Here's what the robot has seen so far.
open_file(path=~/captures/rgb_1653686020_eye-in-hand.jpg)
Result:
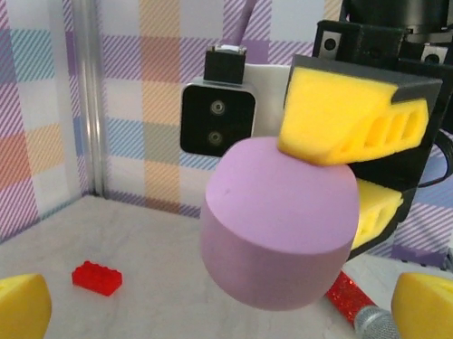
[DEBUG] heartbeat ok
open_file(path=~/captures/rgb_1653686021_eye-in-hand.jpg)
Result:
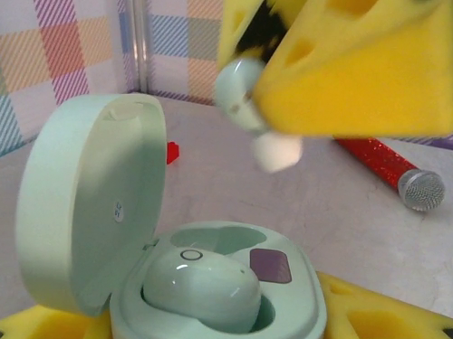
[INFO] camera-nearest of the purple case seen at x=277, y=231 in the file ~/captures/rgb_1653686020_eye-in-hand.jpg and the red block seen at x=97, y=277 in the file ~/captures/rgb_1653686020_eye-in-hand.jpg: purple case
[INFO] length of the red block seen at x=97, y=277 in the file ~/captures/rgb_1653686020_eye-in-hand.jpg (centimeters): 7.1
